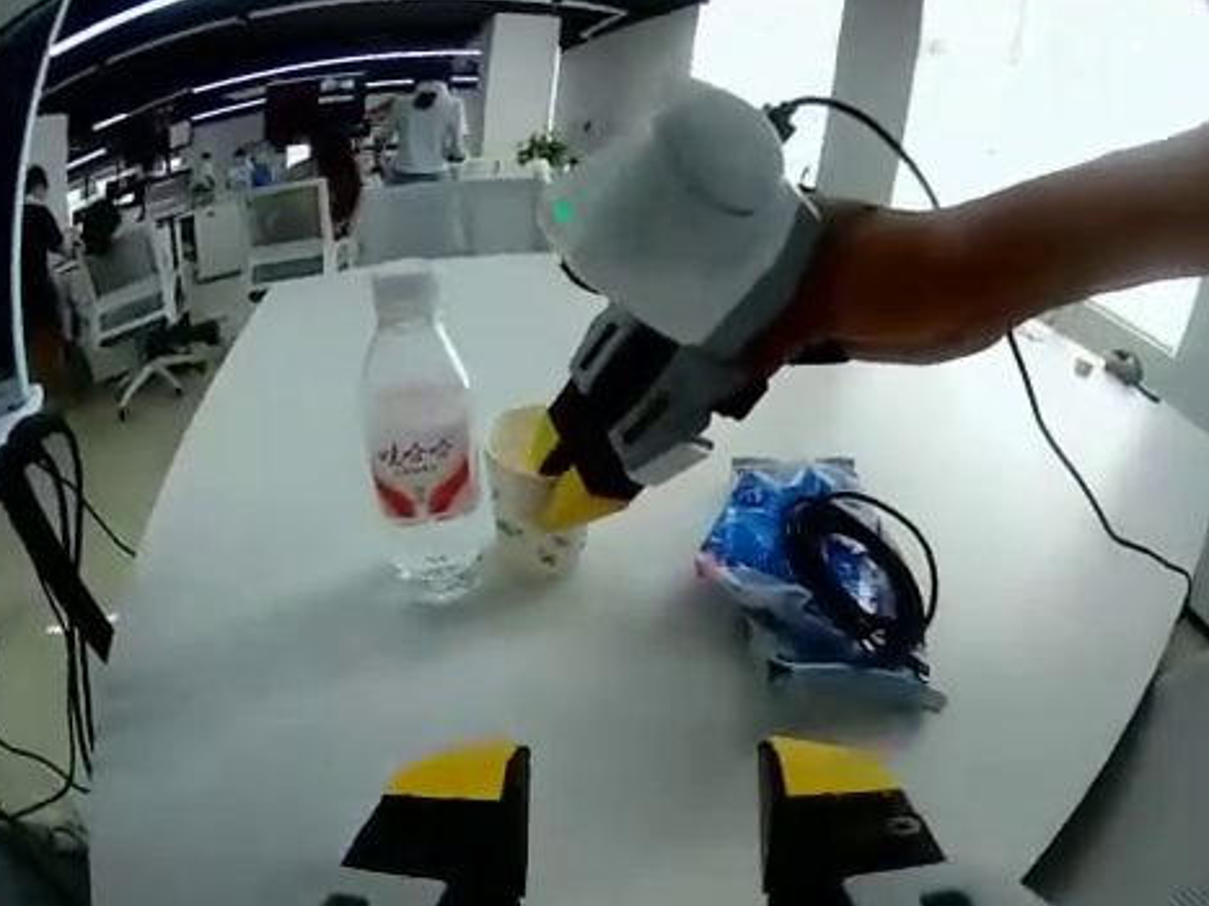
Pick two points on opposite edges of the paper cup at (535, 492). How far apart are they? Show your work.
Physical size ≈ 9.5 cm
Opposite edges: (530, 407), (540, 577)
Apparent size = √((540 - 530)² + (577 - 407)²) = 170 px
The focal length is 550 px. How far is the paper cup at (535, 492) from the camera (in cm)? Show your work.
Depth = focal length × physical size / apparent size = 550 × 9.5 / 170 = 30.7 cm
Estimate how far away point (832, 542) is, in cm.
31.3
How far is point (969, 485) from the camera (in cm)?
46.1
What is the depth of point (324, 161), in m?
2.196
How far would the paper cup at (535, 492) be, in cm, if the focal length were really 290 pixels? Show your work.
Depth = focal length × physical size / apparent size = 290 × 9.5 / 170 = 16.2 cm
